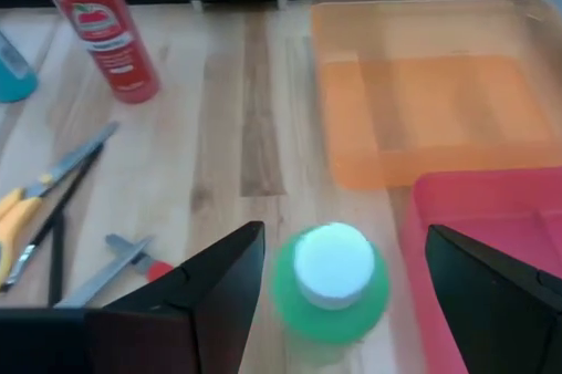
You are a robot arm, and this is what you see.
Input: To have my jaws aim straight at the pink tray at <544, 251>, which way in my camera view: up or down? Tell me briefly.
Output: Camera frame says down.
Input: Relative to the hand, does the pink tray at <544, 251> fall on the left or right? Tell me briefly.
Output: The answer is right.
Input: Along the approach axis only, how far from the fingertips to the pink tray at <544, 251>? Tell me briefly.
Output: 16.2 centimeters more.
